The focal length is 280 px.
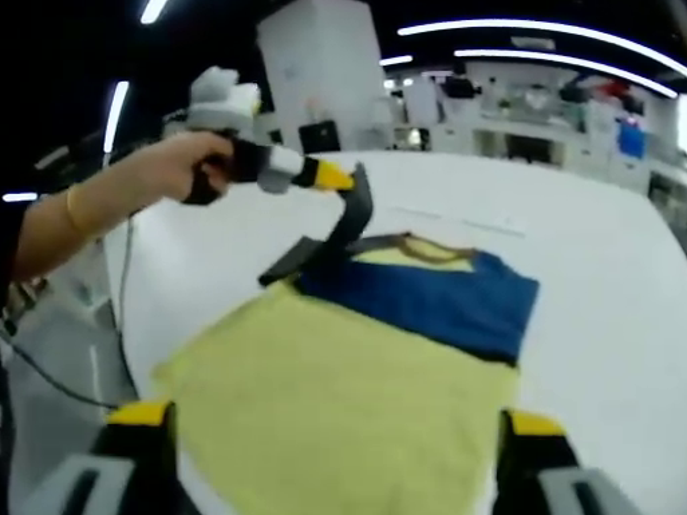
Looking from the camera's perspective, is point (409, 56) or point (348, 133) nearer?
point (348, 133)

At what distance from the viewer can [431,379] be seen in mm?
232

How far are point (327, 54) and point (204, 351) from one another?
2980 millimetres

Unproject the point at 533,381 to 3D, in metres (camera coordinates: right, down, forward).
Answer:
(0.181, 0.112, 0.200)

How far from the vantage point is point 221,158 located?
23.7cm

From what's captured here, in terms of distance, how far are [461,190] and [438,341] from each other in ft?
1.632

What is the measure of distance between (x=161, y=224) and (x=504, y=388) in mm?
1170

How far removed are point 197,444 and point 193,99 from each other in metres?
0.337

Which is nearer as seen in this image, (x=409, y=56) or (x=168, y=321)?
(x=168, y=321)

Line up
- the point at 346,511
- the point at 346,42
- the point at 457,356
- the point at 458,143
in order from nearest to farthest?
1. the point at 346,511
2. the point at 457,356
3. the point at 458,143
4. the point at 346,42

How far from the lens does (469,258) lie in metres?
0.384

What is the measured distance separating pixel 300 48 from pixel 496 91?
4.527 m

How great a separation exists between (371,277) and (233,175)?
22.3 cm

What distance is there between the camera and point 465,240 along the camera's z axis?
44.2 centimetres

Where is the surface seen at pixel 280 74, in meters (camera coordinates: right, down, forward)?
(-0.697, -2.154, 2.705)

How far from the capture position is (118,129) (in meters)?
3.491

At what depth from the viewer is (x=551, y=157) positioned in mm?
2340

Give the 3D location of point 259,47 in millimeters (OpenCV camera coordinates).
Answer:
(-986, -2619, 2627)

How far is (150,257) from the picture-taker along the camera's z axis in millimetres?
644

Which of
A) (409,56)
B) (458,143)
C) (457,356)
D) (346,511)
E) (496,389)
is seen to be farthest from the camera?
(409,56)

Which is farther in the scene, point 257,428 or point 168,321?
point 168,321

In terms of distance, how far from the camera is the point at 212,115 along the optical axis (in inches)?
8.65

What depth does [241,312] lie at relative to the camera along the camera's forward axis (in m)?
0.365
